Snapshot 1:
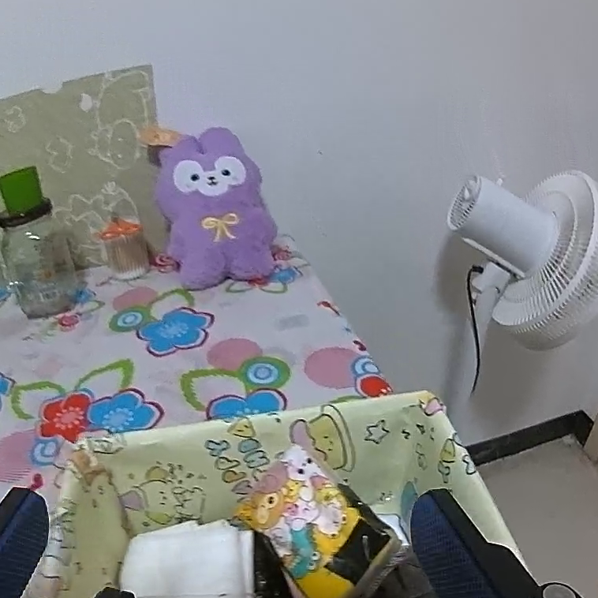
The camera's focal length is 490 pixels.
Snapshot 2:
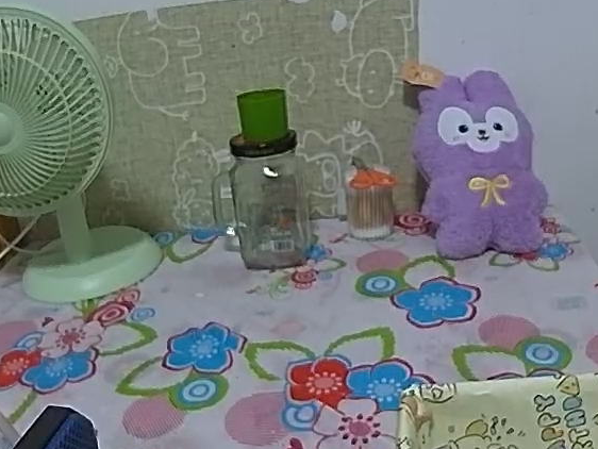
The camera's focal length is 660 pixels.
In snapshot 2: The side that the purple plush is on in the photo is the right.
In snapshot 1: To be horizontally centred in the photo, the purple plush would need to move right.
